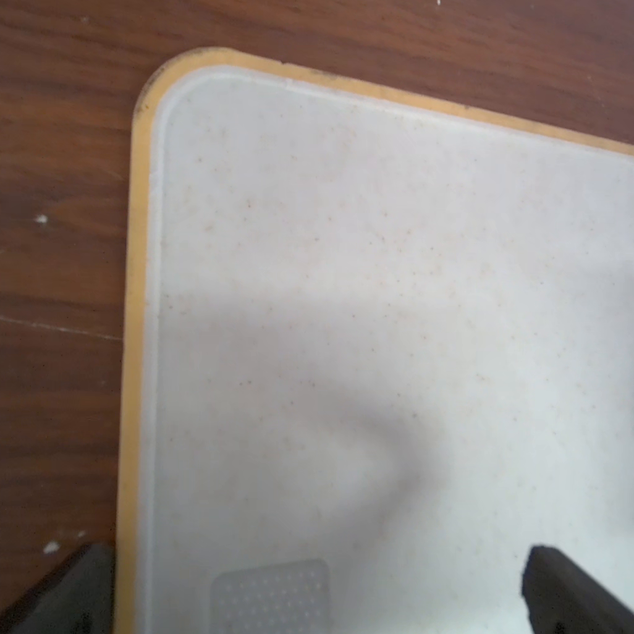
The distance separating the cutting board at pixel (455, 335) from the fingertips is 3 in.
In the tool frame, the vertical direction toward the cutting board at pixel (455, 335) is up.
